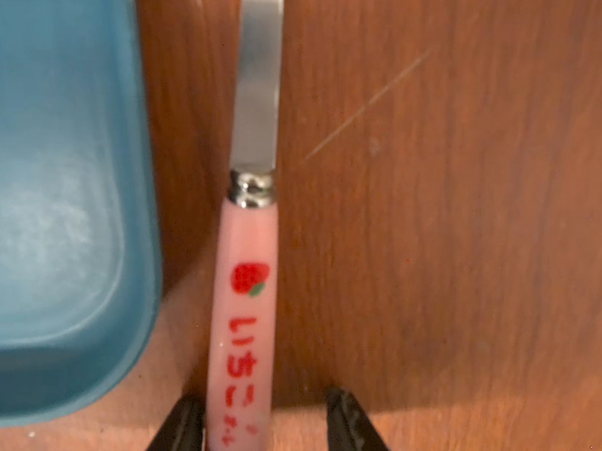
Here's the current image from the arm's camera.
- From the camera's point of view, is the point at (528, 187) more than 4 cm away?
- yes
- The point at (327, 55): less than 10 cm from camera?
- yes
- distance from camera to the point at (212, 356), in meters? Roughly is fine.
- Around 0.08 m.
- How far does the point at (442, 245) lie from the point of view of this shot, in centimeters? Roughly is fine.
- I'd estimate 8 cm.
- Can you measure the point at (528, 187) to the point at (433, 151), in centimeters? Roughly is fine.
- Approximately 2 cm.
